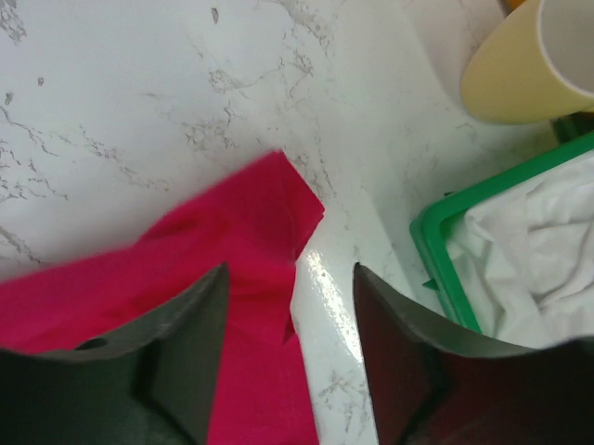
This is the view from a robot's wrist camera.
How far does the camera sit from the spot at pixel (247, 413)? Reply in plain English. -> Seen from the camera, the spot at pixel (247, 413) lies at a depth of 28.6cm.
depth of the spot at pixel (175, 193)
Reply in plain English. -> The scene depth at the spot at pixel (175, 193) is 28.1cm.
What is the distance between the camera and the spot at pixel (123, 300)? Reply in plain English. -> The image puts the spot at pixel (123, 300) at a depth of 26.5cm.
Give me the depth of the spot at pixel (285, 269). Reply in plain English. -> The spot at pixel (285, 269) appears at a camera distance of 28.0cm.
Which is closest to the camera between the spot at pixel (59, 280) and the spot at pixel (548, 98)? Reply in plain English. -> From the camera's viewpoint, the closer of the spot at pixel (59, 280) and the spot at pixel (548, 98) is the spot at pixel (548, 98).
Is the spot at pixel (146, 270) less than 10cm out from the lens? Answer yes or no. -> No
What's the spatial distance between the spot at pixel (285, 269) and the spot at pixel (247, 413)? Reply in plain English. -> The Euclidean distance from the spot at pixel (285, 269) to the spot at pixel (247, 413) measures 11.9cm.
Length of the straight line joining the spot at pixel (59, 280) and the spot at pixel (175, 193)? Reply in plain English. -> Going straight from the spot at pixel (59, 280) to the spot at pixel (175, 193) covers 10.5cm.
